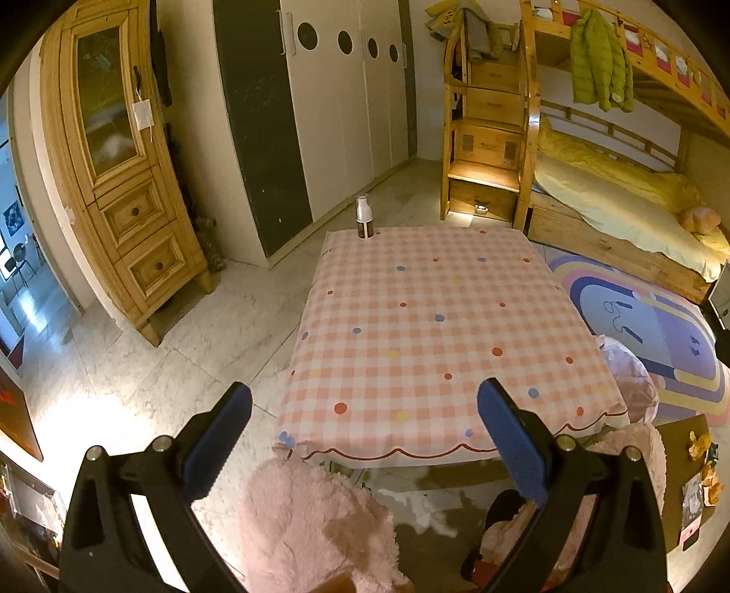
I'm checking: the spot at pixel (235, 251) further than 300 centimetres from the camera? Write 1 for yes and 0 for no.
0
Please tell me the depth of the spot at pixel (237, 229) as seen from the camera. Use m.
1.198
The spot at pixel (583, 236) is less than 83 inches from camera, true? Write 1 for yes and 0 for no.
1
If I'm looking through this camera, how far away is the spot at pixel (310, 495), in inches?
9.1
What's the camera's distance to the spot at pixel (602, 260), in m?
1.130
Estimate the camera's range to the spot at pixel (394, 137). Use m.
2.045
